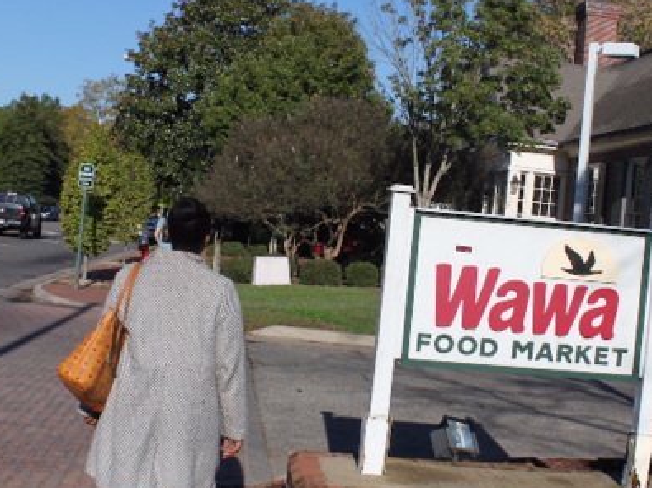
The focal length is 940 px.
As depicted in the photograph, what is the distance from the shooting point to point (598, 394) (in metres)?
10.7

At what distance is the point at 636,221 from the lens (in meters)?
20.4

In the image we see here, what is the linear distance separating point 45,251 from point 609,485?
101 ft

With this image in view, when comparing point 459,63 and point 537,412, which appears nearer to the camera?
point 537,412

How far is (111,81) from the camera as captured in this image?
72.6m

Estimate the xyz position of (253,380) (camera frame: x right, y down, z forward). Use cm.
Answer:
(-77, 145, 1020)

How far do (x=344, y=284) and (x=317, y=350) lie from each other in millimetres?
11037

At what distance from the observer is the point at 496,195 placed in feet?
87.3

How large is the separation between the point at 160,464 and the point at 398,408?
563 centimetres

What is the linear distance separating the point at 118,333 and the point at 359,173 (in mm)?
20299

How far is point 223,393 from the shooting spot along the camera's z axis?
154 inches

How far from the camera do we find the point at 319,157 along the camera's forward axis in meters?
24.0

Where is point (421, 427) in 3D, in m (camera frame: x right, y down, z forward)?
(0.83, 1.60, 8.19)

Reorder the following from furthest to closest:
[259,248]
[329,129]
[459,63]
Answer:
[259,248]
[329,129]
[459,63]

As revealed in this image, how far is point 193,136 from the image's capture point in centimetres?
3699

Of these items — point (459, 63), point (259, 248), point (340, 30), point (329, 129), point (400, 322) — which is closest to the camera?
point (400, 322)

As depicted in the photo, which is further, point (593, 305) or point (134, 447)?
point (593, 305)

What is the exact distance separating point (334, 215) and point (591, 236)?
21.3 m

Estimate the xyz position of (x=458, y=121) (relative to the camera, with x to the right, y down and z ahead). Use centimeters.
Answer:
(294, -275, 2087)

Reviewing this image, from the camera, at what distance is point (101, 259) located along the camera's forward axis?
33.2 meters

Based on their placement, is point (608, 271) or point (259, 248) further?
point (259, 248)

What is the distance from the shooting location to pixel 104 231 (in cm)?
2131

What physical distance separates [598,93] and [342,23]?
1659 cm
